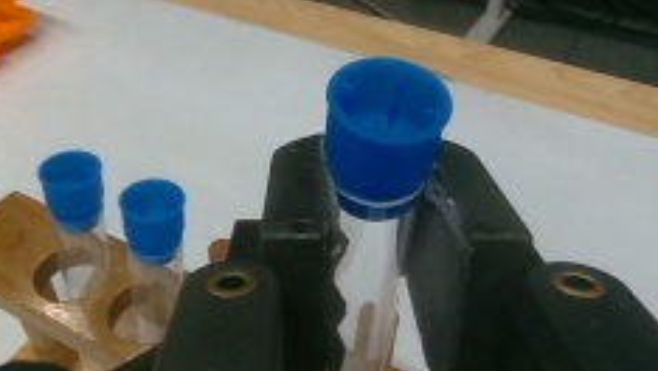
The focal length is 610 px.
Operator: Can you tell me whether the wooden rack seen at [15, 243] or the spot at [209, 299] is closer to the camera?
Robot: spot at [209, 299]
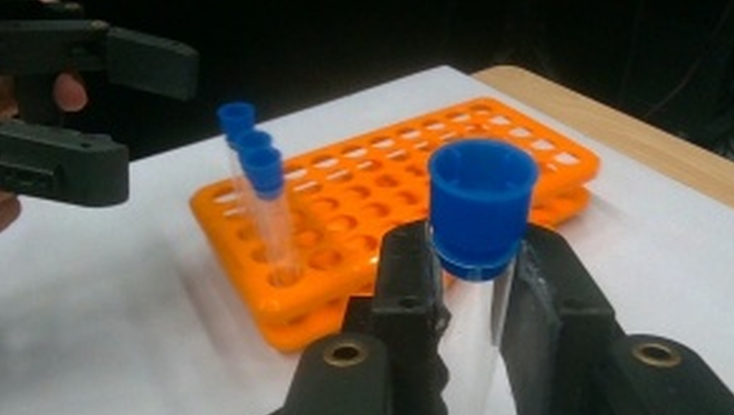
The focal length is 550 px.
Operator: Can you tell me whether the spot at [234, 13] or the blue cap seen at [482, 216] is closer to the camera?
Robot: blue cap seen at [482, 216]
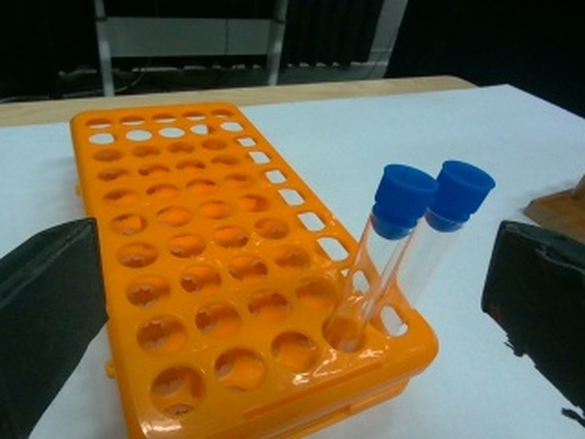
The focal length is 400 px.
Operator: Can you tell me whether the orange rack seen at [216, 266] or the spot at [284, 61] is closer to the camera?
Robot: orange rack seen at [216, 266]
